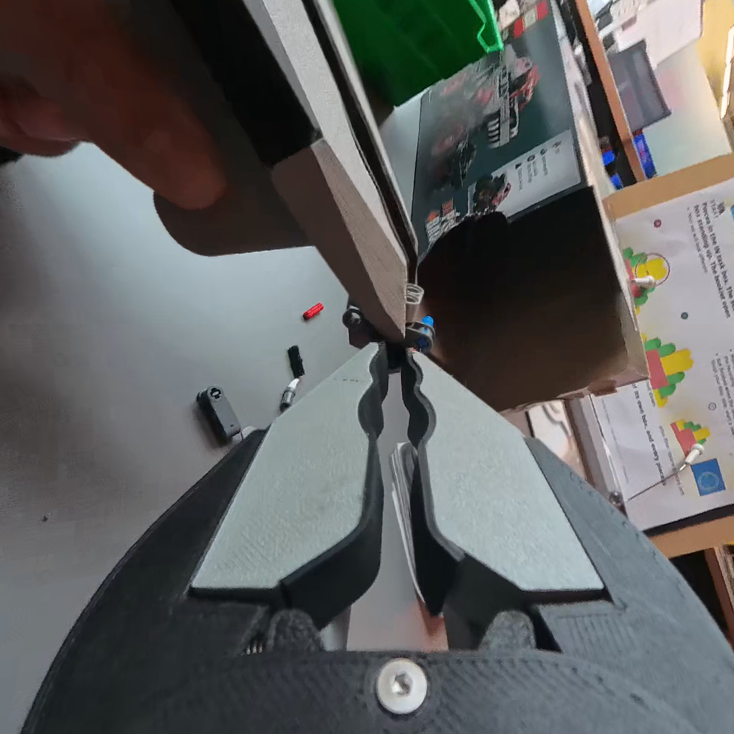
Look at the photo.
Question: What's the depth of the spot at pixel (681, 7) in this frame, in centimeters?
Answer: Estimated at 316cm.

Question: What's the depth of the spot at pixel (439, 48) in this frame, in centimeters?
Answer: Estimated at 35cm.

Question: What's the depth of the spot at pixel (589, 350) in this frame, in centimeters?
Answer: Estimated at 30cm.

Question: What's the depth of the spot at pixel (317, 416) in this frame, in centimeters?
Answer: Estimated at 10cm.

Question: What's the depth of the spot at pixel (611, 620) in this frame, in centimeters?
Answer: Estimated at 6cm.

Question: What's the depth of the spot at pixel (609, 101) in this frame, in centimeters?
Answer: Estimated at 149cm.

